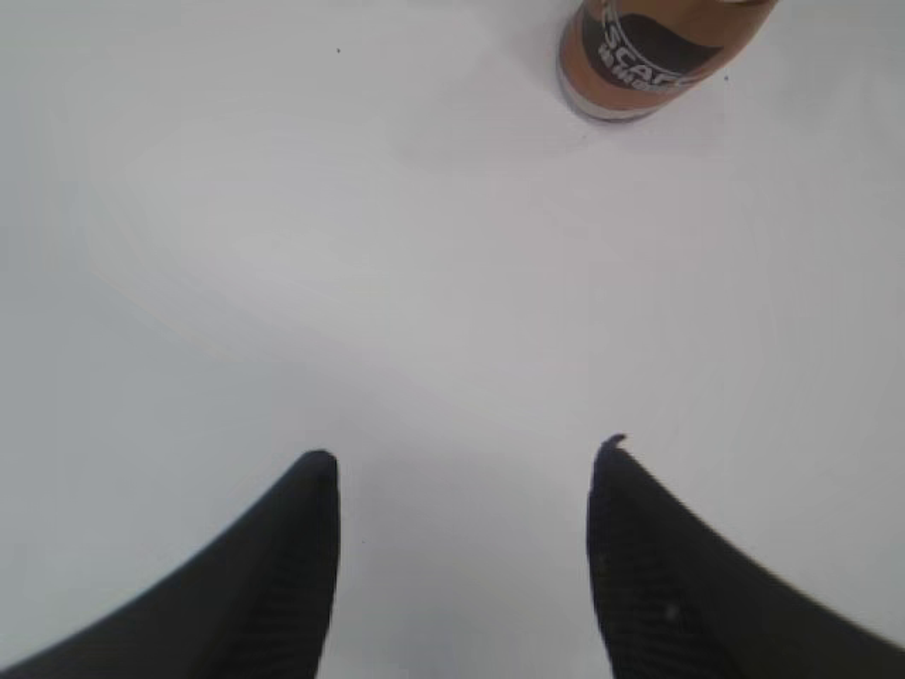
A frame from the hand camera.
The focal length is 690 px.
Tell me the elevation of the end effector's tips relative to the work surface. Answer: 7.3 inches.
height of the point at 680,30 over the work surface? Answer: 3.4 inches.
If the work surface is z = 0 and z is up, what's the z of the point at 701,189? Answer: 0.0 inches.
